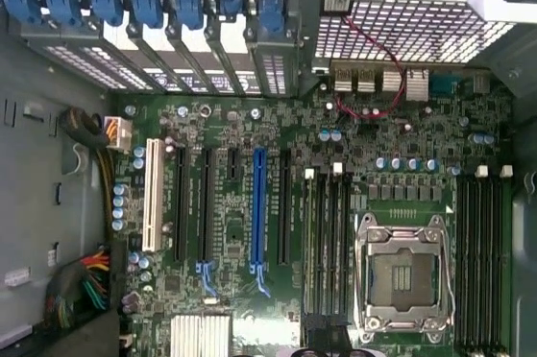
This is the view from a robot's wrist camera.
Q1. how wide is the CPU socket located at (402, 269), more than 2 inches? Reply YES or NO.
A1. YES

